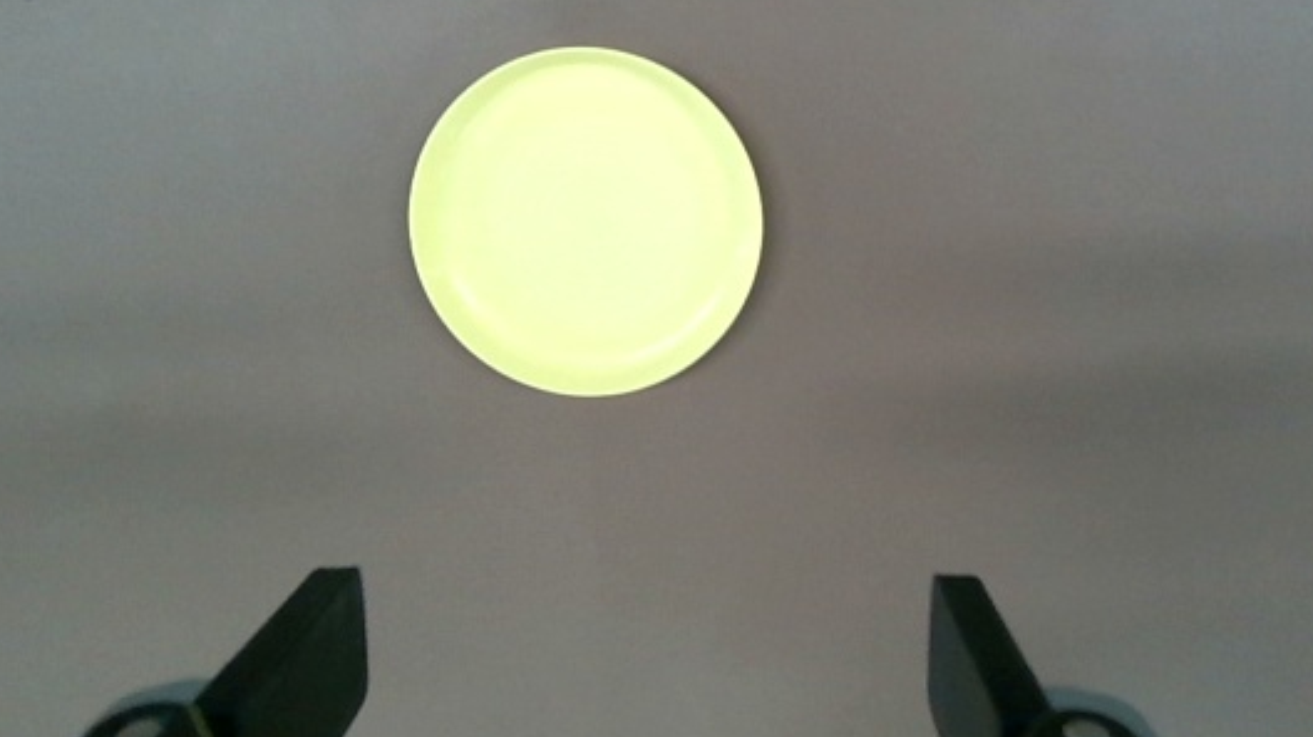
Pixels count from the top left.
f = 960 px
Prompt: Give me the width of the yellow plate, please.
A. 0.106m
B. 0.186m
C. 0.035m
D. 0.061m
Response: B.

Prompt: Can you tell how far the yellow plate is from the camera?
A. 0.514m
B. 1.557m
C. 0.895m
Response: A.

